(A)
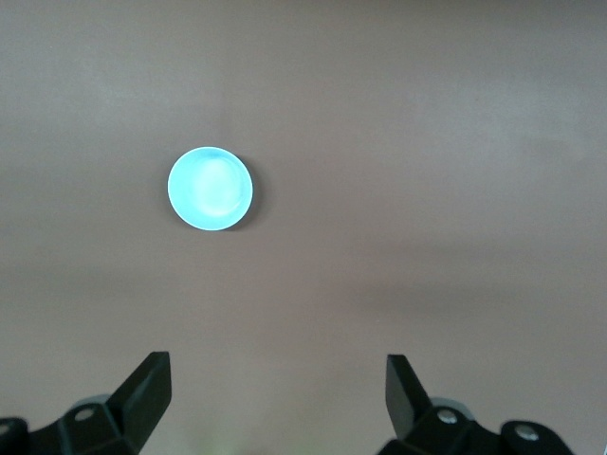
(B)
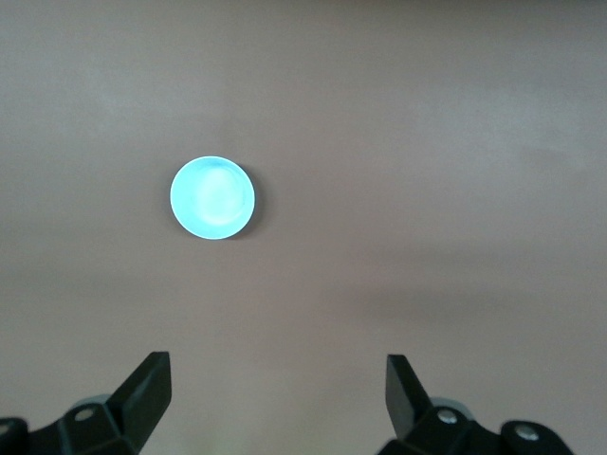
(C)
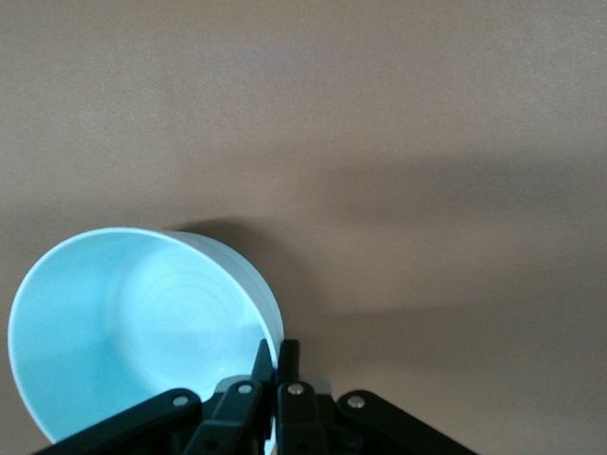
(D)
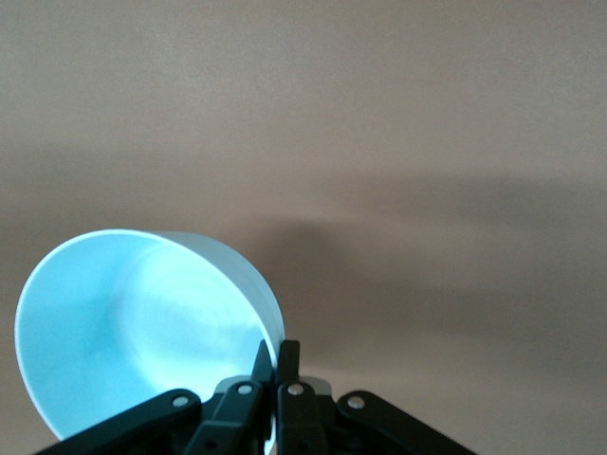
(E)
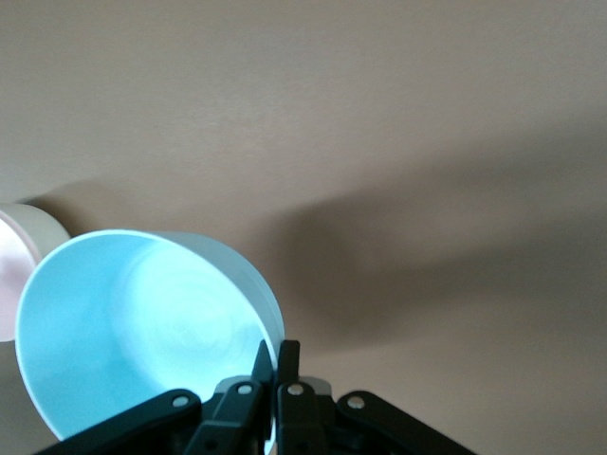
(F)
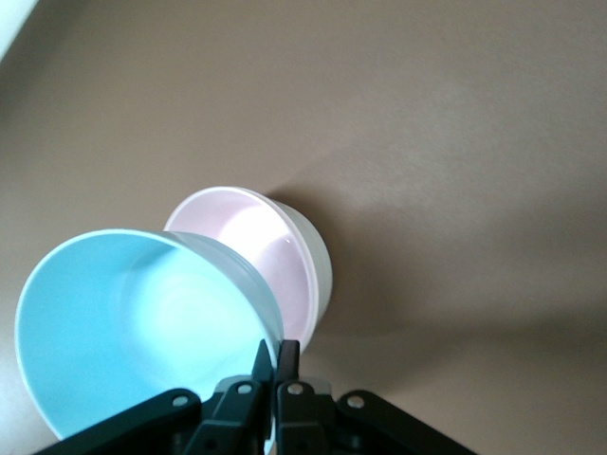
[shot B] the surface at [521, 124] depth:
56.5 centimeters
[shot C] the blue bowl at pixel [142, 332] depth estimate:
18.9 centimeters
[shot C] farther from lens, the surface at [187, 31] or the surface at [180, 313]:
The surface at [180, 313]
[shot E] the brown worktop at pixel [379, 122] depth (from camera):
25.1 centimeters
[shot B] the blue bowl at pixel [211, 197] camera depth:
56.4 centimeters
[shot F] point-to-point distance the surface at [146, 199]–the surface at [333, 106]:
19.4 centimeters
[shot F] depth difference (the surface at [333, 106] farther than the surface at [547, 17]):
5.9 centimeters
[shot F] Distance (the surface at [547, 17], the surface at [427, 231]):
12.0 centimeters
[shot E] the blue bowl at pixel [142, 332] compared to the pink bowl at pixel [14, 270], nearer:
The blue bowl
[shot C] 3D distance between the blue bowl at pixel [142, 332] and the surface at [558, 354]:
20.9 centimeters
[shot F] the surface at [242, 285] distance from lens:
13.5 centimeters
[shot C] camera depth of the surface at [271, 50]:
15.8 centimeters
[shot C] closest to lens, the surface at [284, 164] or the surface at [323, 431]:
The surface at [323, 431]
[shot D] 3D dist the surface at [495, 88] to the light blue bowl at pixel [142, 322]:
24.4 centimeters
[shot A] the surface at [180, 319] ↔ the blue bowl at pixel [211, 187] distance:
22.3 centimeters
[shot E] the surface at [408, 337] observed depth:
28.2 centimeters
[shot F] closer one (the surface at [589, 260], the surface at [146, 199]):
The surface at [589, 260]
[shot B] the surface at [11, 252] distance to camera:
56.5 centimeters
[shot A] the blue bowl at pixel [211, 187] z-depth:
56.2 centimeters
